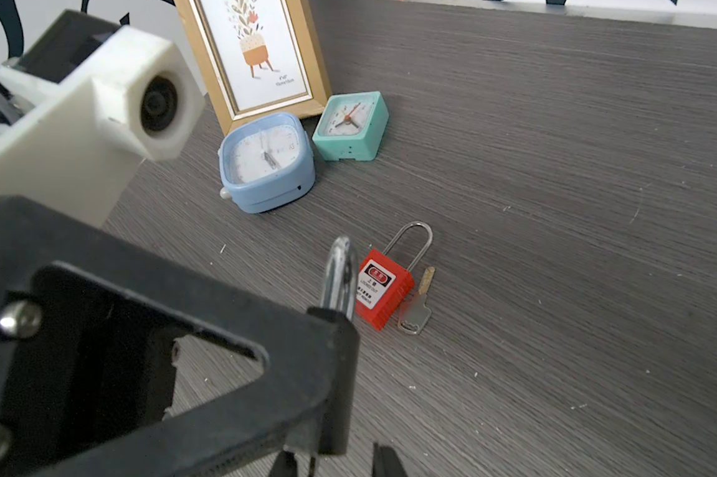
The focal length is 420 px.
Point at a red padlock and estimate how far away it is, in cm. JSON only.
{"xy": [383, 280], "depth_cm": 31.5}
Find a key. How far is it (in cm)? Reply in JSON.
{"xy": [416, 314], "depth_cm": 31.0}
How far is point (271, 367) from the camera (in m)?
0.09
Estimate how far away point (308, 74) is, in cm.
45.4
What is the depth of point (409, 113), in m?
0.43
